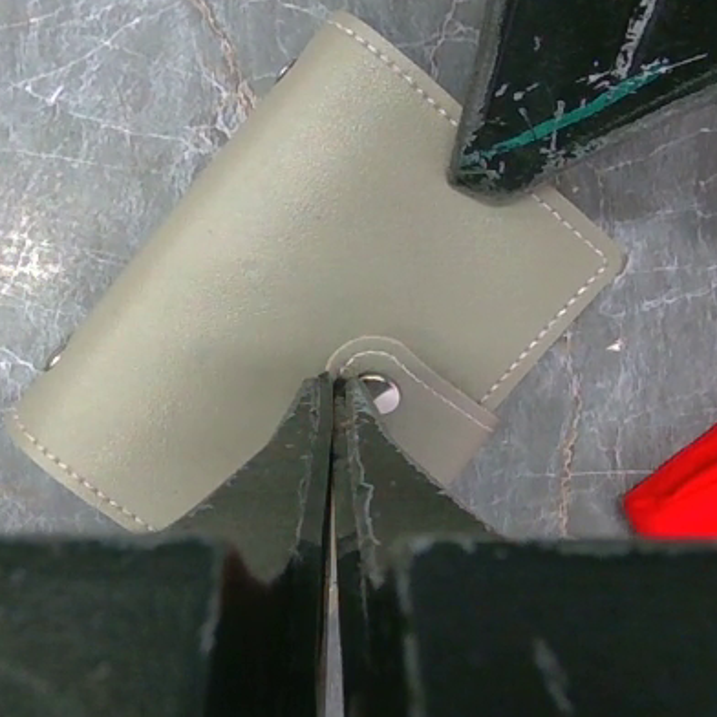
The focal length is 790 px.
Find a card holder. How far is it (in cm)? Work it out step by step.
Position in the image: (324, 262)
Edge pixels: (169, 218), (469, 458)
Size in pixels = √((469 - 169)² + (458 - 218)²) = 384 px
Actual size ≈ 7.6 cm
Depth = focal length × actual size / size in pixels = 790 × 7.6 / 384 = 15.6 cm
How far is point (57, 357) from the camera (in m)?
0.162
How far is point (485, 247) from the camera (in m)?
0.156
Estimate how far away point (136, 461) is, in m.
0.154
